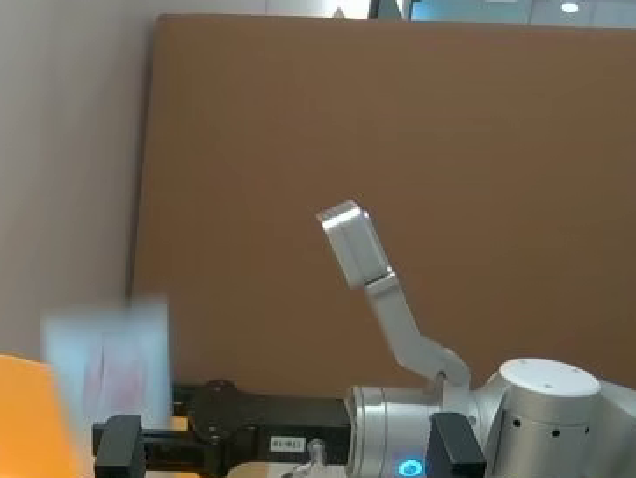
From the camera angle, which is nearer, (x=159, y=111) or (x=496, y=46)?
(x=496, y=46)

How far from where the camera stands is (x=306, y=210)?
35.43 inches

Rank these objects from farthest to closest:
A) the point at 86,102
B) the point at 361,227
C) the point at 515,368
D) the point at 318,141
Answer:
1. the point at 318,141
2. the point at 86,102
3. the point at 515,368
4. the point at 361,227

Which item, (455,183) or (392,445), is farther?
(455,183)

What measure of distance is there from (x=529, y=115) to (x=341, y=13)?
1.40m

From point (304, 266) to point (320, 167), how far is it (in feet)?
0.42

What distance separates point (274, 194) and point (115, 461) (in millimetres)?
753

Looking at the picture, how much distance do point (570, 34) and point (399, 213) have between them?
0.27m

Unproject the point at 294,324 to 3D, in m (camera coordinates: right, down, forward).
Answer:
(-0.032, 0.113, 0.909)

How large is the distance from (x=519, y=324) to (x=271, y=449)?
1.698 ft

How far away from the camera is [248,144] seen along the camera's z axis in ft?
3.01

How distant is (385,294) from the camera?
38.8cm

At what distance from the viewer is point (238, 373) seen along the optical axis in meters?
0.93

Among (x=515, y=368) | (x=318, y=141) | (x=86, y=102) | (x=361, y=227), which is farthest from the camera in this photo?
(x=318, y=141)

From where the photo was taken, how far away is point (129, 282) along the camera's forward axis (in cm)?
97.6

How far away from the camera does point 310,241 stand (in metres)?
0.90

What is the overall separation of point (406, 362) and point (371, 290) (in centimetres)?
5.0

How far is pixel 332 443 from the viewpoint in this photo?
0.40 metres

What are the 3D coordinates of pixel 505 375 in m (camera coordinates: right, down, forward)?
(0.112, 0.082, 0.420)

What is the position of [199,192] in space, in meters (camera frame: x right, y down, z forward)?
(-0.161, -0.062, 0.937)

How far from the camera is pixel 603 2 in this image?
4.00 m

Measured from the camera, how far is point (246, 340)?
0.93 metres

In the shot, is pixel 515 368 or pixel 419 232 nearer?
pixel 515 368
